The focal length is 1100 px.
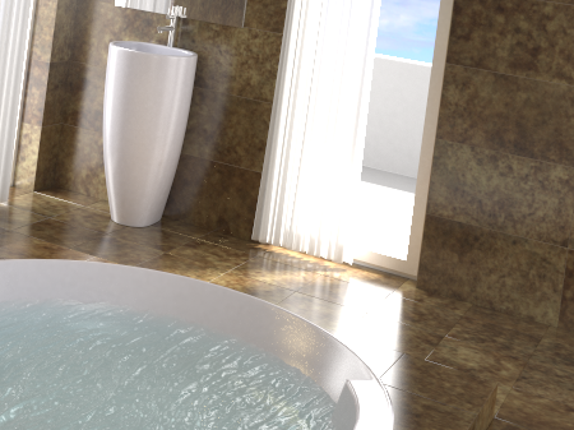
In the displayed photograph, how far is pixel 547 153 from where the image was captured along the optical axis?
5231 mm

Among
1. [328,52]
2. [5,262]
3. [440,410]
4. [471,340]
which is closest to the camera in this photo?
[440,410]

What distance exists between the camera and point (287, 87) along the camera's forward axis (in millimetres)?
5625

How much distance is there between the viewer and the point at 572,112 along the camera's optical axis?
516cm

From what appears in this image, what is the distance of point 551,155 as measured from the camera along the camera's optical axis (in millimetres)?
5228

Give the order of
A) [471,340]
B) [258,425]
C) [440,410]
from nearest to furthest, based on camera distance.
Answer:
[258,425] < [440,410] < [471,340]

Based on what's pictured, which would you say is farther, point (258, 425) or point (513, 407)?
point (513, 407)

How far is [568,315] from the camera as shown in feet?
17.5

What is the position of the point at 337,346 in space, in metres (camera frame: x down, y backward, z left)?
(0.43, -4.10, -0.16)

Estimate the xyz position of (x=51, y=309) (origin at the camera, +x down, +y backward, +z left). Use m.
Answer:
(0.35, -4.25, 0.87)

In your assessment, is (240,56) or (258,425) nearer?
(258,425)

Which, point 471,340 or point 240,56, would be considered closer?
point 471,340

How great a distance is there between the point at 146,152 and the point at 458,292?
5.26 ft

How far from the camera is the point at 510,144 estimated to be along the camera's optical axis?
17.3 ft

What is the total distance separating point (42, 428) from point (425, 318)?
222 cm

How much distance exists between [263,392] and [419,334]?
122 cm

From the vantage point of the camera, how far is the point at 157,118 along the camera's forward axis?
552 centimetres

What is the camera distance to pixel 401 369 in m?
4.21

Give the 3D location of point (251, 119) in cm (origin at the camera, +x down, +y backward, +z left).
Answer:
(-48, -574, 17)

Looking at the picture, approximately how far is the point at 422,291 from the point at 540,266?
21.8 inches

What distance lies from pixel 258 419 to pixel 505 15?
2370 millimetres

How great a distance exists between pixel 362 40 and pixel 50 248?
5.93ft

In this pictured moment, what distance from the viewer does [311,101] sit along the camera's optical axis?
5.59m
